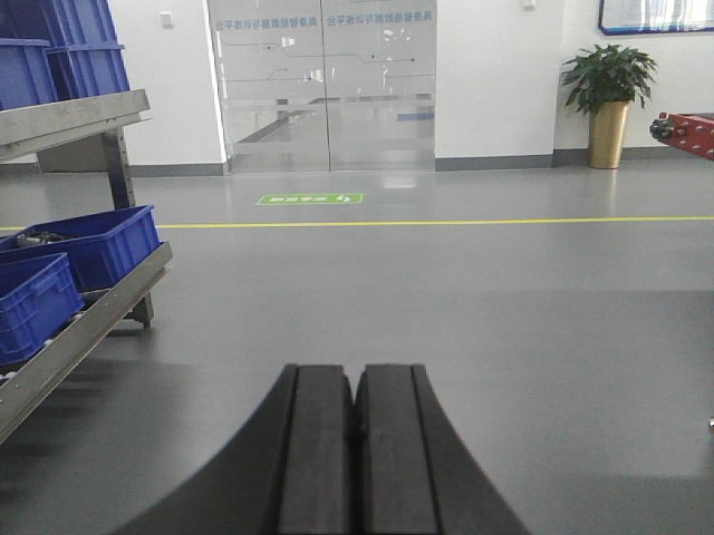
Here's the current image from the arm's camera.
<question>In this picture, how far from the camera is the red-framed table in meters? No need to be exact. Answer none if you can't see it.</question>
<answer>none</answer>
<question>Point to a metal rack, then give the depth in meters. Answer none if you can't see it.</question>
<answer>(x=84, y=313), 1.5 m</answer>
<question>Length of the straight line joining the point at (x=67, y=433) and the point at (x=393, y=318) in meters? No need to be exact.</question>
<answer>Somewhere around 1.1 m.</answer>
